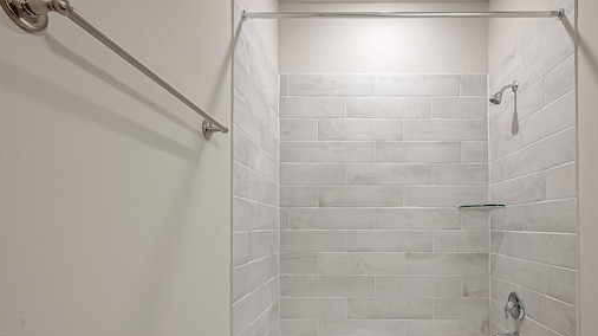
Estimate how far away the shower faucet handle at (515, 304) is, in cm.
186.1
